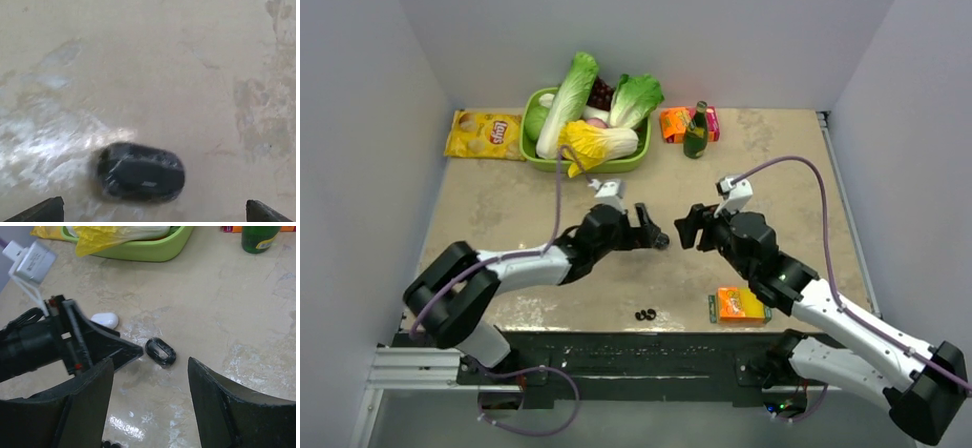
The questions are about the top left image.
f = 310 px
Measured along the approach axis, the fingertips are short of the black charging case seen at column 142, row 173 by 4.9 cm.
Relative to the gripper, the black charging case seen at column 142, row 173 is on the left.
